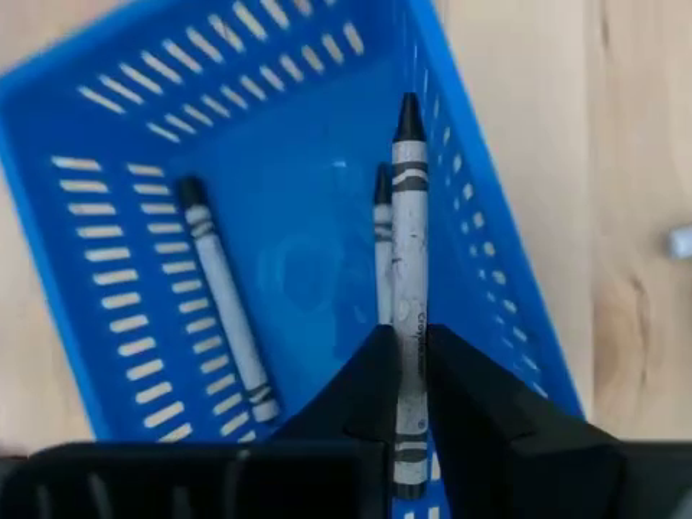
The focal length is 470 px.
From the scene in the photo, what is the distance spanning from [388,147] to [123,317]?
0.309 ft

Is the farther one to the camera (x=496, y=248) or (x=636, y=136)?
(x=636, y=136)

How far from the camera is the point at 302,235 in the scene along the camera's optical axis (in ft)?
0.53

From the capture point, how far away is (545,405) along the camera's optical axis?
65 millimetres

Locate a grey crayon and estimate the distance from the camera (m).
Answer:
(410,274), 0.102 m

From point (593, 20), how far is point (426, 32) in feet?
0.25

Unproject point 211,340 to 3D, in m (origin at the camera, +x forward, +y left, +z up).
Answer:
(0.160, 0.045, -0.027)

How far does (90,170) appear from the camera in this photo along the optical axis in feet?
0.46

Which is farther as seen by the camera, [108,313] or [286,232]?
[286,232]

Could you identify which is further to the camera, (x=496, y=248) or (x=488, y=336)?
(x=488, y=336)

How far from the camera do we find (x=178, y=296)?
0.507 ft

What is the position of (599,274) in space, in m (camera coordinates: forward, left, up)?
(0.137, -0.077, -0.005)

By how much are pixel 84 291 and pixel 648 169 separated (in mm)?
162

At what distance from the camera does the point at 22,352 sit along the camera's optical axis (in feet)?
0.66

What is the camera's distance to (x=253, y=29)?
0.12 m

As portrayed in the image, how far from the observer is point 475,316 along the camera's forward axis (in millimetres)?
147

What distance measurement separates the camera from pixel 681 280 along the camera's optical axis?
0.13 m

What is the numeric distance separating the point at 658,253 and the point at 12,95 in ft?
0.59
